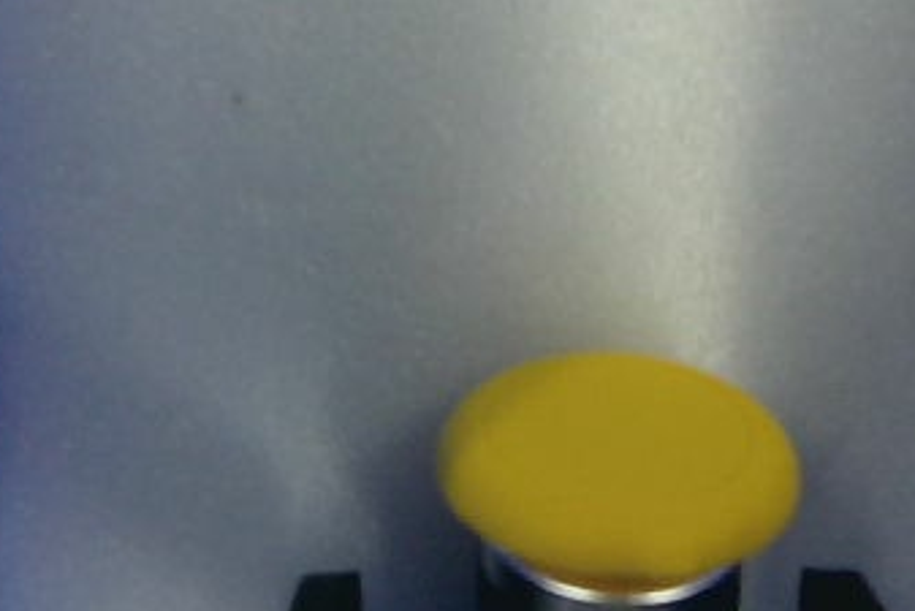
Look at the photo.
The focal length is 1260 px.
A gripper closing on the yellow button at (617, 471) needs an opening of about 0.042 m.
